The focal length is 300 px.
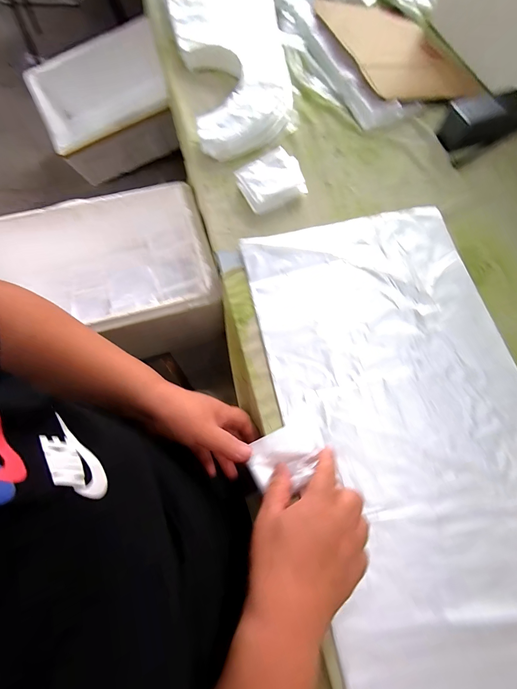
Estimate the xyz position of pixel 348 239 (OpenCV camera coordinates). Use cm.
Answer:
(13.4, -15.6, 44.5)

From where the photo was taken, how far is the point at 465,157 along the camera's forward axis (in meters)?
0.51

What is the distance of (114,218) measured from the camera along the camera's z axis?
57.3 centimetres

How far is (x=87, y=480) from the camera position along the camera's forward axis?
17.6 cm

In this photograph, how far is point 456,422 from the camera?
0.36 m

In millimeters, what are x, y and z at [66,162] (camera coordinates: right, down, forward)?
(-760, -722, 1182)

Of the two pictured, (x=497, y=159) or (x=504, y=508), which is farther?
(x=497, y=159)

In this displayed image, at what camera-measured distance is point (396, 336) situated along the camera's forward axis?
1.297ft

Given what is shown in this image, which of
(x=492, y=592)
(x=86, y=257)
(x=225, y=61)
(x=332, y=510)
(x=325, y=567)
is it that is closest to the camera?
(x=325, y=567)

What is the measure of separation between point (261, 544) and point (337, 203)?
46.0 centimetres

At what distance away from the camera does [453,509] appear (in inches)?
12.95

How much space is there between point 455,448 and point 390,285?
0.724 ft

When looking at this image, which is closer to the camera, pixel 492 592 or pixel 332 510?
pixel 332 510

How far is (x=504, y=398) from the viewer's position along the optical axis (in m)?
0.36

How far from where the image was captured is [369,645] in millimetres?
286

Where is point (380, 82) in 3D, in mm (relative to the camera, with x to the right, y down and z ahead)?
(225, -485, 553)

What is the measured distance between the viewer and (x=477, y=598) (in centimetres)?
29.7

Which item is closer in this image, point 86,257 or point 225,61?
point 225,61

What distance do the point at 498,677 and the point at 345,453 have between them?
0.757 feet

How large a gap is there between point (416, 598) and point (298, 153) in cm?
63.1

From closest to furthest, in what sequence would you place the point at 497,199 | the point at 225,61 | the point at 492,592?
the point at 492,592, the point at 497,199, the point at 225,61

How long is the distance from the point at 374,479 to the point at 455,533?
9.7cm

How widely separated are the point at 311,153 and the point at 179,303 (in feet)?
1.14
